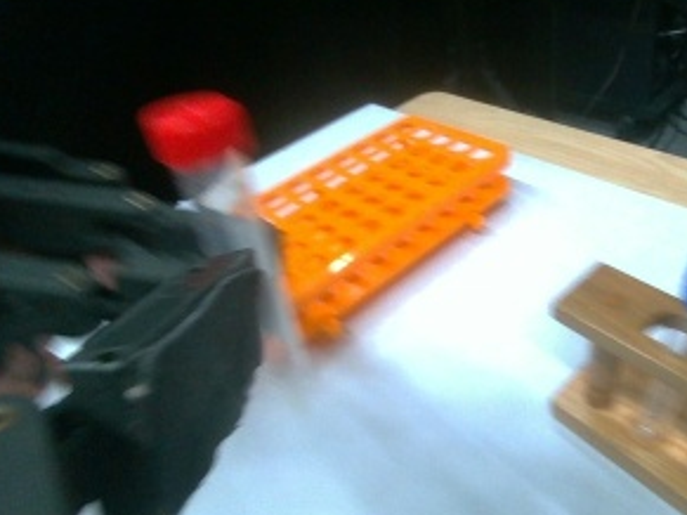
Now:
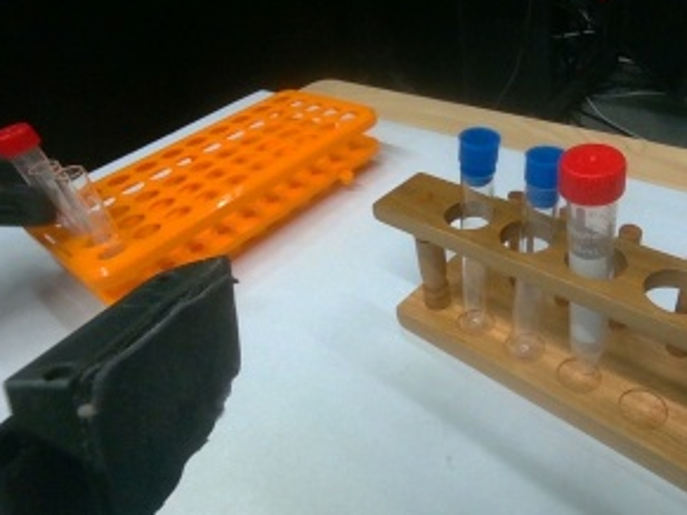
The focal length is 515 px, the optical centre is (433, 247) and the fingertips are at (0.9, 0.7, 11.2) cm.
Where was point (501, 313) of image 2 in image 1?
out of view
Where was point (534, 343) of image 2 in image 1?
out of view
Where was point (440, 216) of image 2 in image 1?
[634, 329]
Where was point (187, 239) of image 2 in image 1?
[320, 291]
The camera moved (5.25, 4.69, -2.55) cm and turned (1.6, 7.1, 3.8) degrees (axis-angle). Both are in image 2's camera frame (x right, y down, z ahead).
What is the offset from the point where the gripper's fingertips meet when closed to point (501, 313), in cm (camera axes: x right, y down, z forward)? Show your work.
In image 1: out of view, so can't triangulate
Estimated depth ≈ 27.3 cm
Right of the camera = (x - centre x) × depth / focal length = (501 - 433) × 27.3 / 515 = 3.6 cm
Down from the camera = (y - centre y) × depth / focal length = (313 - 247) × 27.3 / 515 = 3.5 cm
Offset = (right, down, depth) - fingertips = (3.6, 3.5, 27.3) - (0.9, 0.7, 11.2) = (2.7, 2.8, 16.1) cm
Between the fingers? no
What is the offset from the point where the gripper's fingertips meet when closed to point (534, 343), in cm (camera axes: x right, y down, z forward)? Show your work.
In image 1: out of view, so can't triangulate
Estimated depth ≈ 24.6 cm
Right of the camera = (x - centre x) × depth / focal length = (534 - 433) × 24.6 / 515 = 4.8 cm
Down from the camera = (y - centre y) × depth / focal length = (343 - 247) × 24.6 / 515 = 4.6 cm
Offset = (right, down, depth) - fingertips = (4.8, 4.6, 24.6) - (0.9, 0.7, 11.2) = (3.9, 3.9, 13.4) cm
Between the fingers? no
